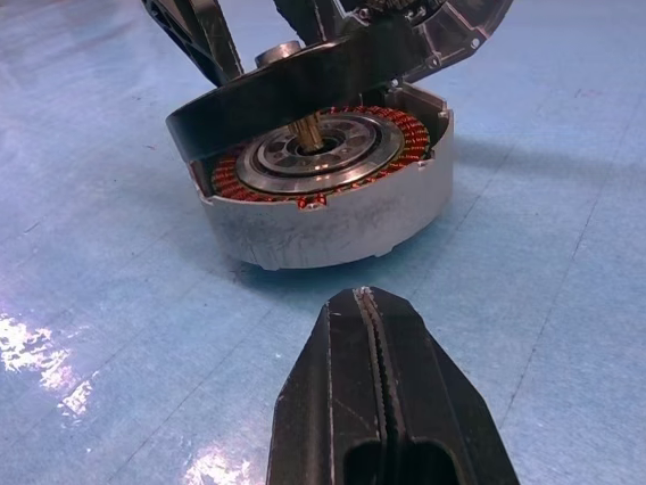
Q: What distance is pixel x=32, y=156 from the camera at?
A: 0.277 metres.
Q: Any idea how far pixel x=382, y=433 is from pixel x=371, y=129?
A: Best guess: 0.120 metres.
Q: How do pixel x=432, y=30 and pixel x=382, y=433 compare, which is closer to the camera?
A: That's pixel x=382, y=433.
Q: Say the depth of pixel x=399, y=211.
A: Depth: 0.140 metres.
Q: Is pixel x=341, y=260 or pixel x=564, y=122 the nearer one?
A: That would be pixel x=341, y=260.
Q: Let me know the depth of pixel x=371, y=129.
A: It's about 0.160 metres away.
